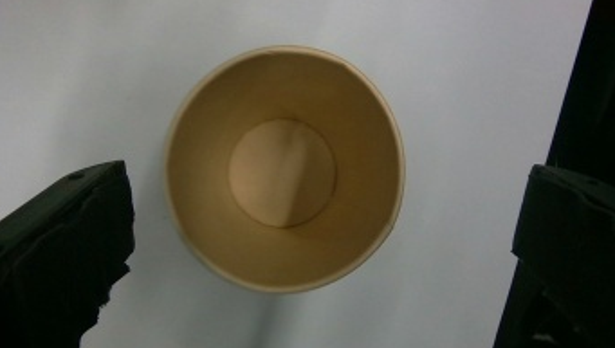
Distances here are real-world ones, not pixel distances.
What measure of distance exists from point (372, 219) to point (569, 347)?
0.151 m

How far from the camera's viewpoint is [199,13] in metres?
0.194

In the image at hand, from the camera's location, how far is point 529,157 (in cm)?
20.4

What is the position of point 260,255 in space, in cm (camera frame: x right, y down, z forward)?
(-1.8, 3.0, 14.5)

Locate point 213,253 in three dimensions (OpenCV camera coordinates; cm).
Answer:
(-2.9, 2.4, 12.0)

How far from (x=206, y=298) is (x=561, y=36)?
22.5 cm

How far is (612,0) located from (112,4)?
0.859ft

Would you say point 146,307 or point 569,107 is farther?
point 569,107

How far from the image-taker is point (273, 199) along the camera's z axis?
195 millimetres

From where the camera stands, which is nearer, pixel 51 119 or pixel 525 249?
pixel 525 249

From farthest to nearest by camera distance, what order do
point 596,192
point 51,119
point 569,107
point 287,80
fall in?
point 569,107, point 51,119, point 287,80, point 596,192

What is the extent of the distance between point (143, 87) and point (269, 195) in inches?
3.32

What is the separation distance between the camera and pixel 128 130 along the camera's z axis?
0.191 metres

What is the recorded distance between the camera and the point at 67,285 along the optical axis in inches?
2.51

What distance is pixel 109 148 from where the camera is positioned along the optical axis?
0.625 ft

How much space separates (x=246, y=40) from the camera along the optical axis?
19.6 cm

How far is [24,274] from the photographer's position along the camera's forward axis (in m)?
0.054

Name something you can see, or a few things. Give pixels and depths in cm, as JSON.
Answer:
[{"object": "cup", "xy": [284, 168], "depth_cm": 19.5}]
